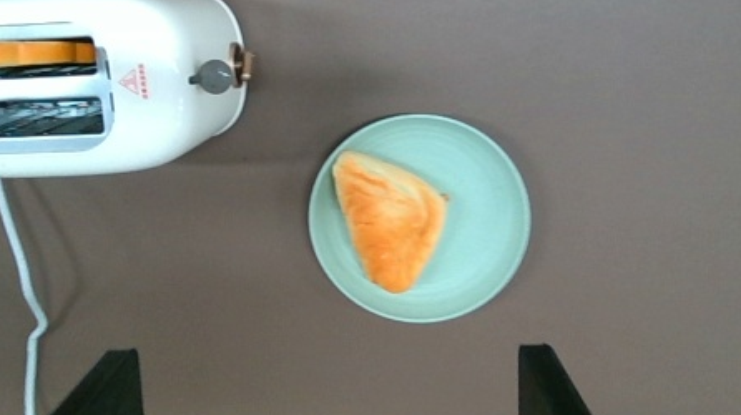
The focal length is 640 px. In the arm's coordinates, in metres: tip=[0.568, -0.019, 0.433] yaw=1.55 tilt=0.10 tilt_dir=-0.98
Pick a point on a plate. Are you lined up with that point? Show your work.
Plate: at (456, 156)
Going straight down, the gripper lands at: (405, 91)
Offset right in the picture ≈ 0.045 m
Offset up in the picture ≈ -0.059 m
Picture right, in the arm's axes = (cos(yaw), sin(yaw)) = (cos(1.55), sin(1.55)) = (0.021, 1.000)
Picture up, in the arm's axes = (-sin(yaw), cos(yaw)) = (-1.000, 0.021)
Move = offset right × picture right + offset up × picture up = 0.045 × (0.021, 1.000) + (-0.059) × (-1.000, 0.021) = (0.060, 0.044) m
Goal = tip + move = (0.568, -0.019) + (0.060, 0.044) = (0.628, 0.025) m
Length of the move = √(0.060² + 0.044²) = 0.074 m
Lined up (within 0.02 m)? 0.074 ≥ 0.02, so no
